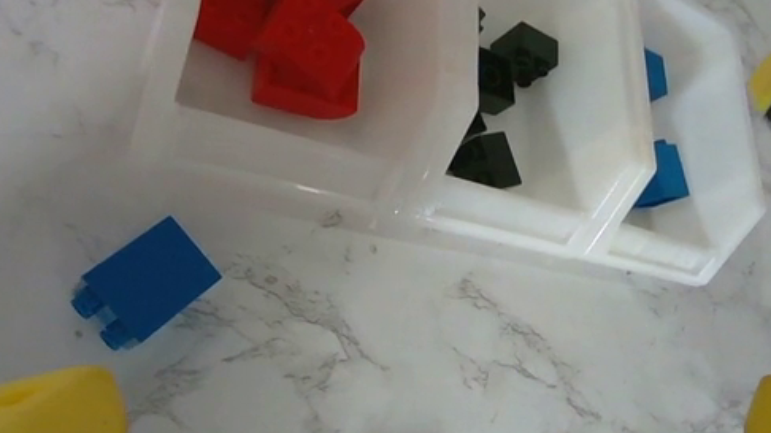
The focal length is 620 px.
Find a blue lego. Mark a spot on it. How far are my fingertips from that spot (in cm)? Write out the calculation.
Where the fingertips would meet: at (434, 403), depth ≈ 9.5 cm
Blue lego: at (141, 284), depth ≈ 22.6 cm
Forward = object depth - fingertip depth = 22.6 - 9.5 = 13.1 cm
Right of the fingertips ≈ -10.6 cm
Down from the fingertips ≈ -0.2 cm
Total distance = √(forward² + right² + down²) = √(13.1² + (-10.6)² + (-0.2)²) = 16.9 cm
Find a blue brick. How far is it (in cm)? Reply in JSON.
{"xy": [668, 187], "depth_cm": 42.2}
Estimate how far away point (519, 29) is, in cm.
38.3
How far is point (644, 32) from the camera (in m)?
0.432
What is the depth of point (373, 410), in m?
0.296
